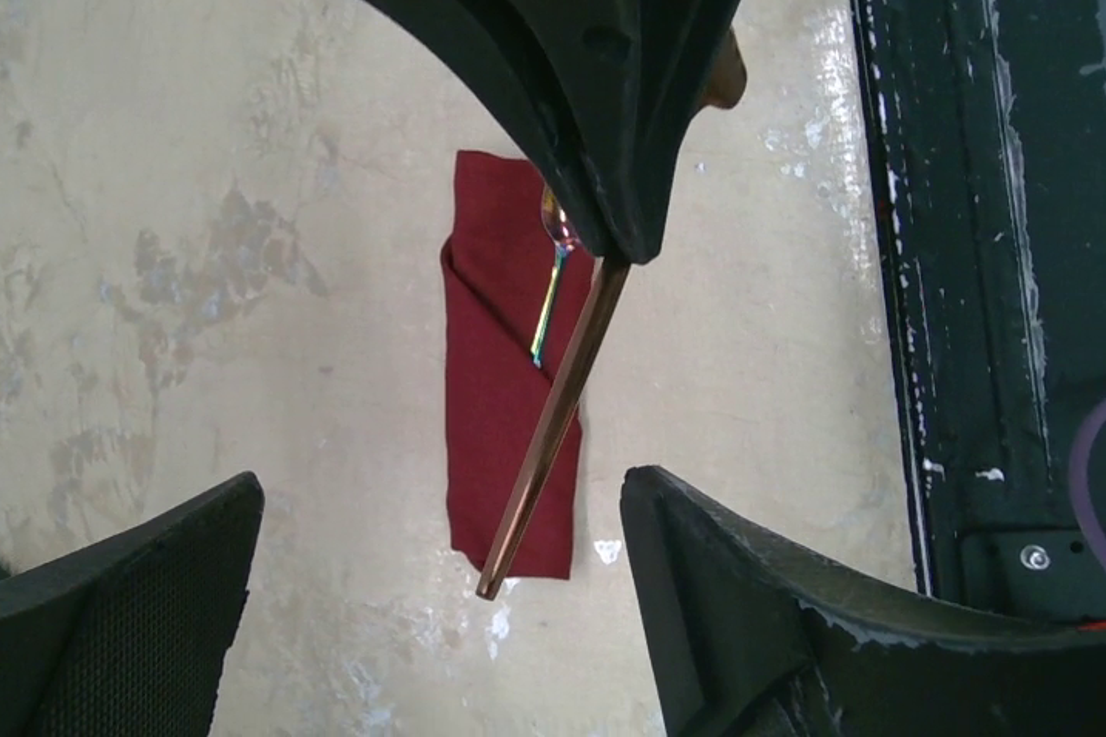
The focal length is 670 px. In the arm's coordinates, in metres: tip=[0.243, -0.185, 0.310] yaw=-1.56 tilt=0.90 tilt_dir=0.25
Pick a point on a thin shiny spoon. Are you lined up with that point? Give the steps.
Thin shiny spoon: pixel (549, 306)
Going straight down, the gripper lands at: (601, 428)
Error right in the image: about -0.030 m
Error up in the image: about 0.078 m
Image right, in the arm's axes = (cos(yaw), sin(yaw)) = (cos(-1.56), sin(-1.56)) = (0.011, -1.000)
Image up, in the arm's axes = (-sin(yaw), cos(yaw)) = (1.000, 0.011)
Move = error right * image right + error up * image up = -0.030 * (0.011, -1.000) + 0.078 * (1.000, 0.011) = (0.078, 0.031) m
New position = tip + move = (0.243, -0.185) + (0.078, 0.031) = (0.321, -0.154) m
Distance to move = sqrt(0.078^2 + 0.031^2) = 0.084 m
Lined up (within 0.02 m)? 0.084 >= 0.02, so no
